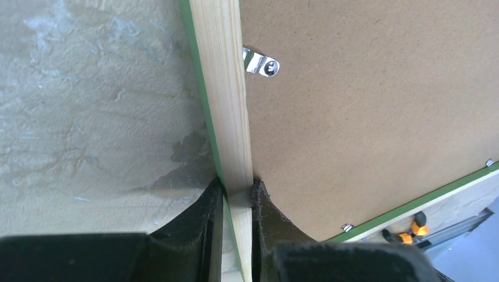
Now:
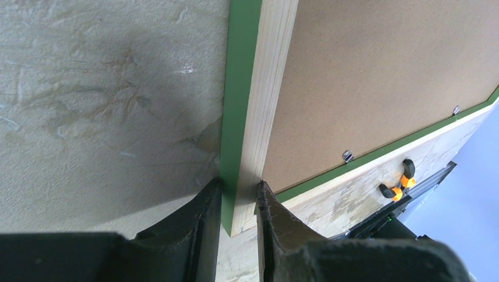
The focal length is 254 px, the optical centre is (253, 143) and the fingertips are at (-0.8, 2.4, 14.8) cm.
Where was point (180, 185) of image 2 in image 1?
[138, 224]
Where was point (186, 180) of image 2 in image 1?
[143, 220]
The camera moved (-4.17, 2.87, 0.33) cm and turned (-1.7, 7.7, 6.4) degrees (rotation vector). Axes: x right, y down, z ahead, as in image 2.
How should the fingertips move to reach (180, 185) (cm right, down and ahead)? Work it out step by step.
Same point in image 1: (138, 224)
Lens distortion: small
Corrected for the turn = (138, 224) rotated by (1.7, -7.7, -6.4) degrees = (106, 236)
Disparity in x = 106 - 180 = -74 px
Pixels from centre = 106 - 253 = -147 px
Depth = (focal length × move right - pixels from centre × move ahead) / disparity = (254 × (-4.17) - (-147) × 0.33) / (-74) = (-1059.18 - (-48.51)) / (-74) = -1010.67 / (-74) = 13.7 cm
Right of the camera = (x - centre x) × depth / focal length = (180 - 253) × 13.7 / 254 = -3.9 cm
Down from the camera = (y - centre y) × depth / focal length = (185 - 143) × 13.7 / 254 = 2.3 cm
Offset = (right, down, depth) - fingertips = (-3.9, 2.3, 13.7) - (-0.8, 2.4, 14.8) = (-3.1, -0.1, -1.1) cm
Between the fingers? maybe
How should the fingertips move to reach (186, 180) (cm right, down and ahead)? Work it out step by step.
Same point in image 1: (143, 220)
Lens distortion: small
Corrected for the turn = (143, 220) rotated by (1.7, -7.7, -6.4) degrees = (111, 231)
Disparity in x = 111 - 186 = -75 px
Pixels from centre = 111 - 253 = -142 px
Depth = (focal length × move right - pixels from centre × move ahead) / disparity = (254 × (-4.17) - (-142) × 0.33) / (-75) = (-1059.18 - (-46.86)) / (-75) = -1012.32 / (-75) = 13.5 cm
Right of the camera = (x - centre x) × depth / focal length = (186 - 253) × 13.5 / 254 = -3.6 cm
Down from the camera = (y - centre y) × depth / focal length = (180 - 143) × 13.5 / 254 = 2.0 cm
Offset = (right, down, depth) - fingertips = (-3.6, 2.0, 13.5) - (-0.8, 2.4, 14.8) = (-2.8, -0.4, -1.3) cm
Between the fingers? maybe
